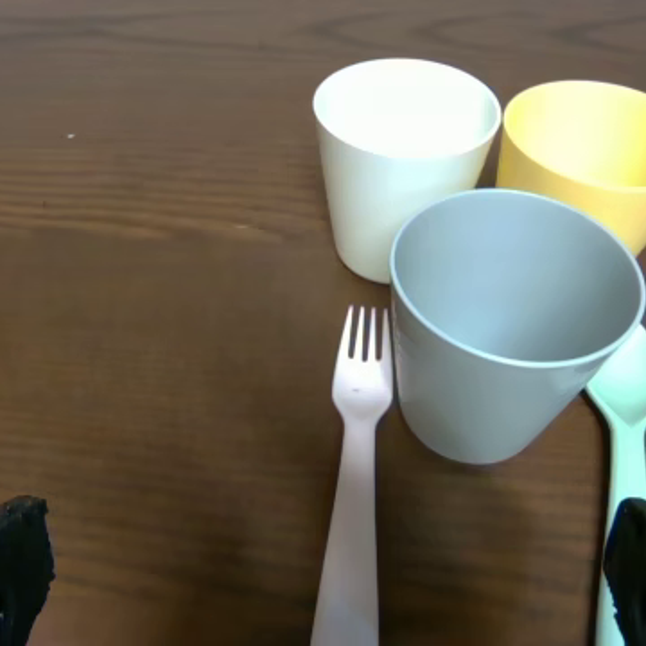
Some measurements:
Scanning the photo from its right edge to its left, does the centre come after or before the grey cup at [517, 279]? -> after
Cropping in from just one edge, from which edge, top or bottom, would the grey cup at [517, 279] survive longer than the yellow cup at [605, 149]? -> top
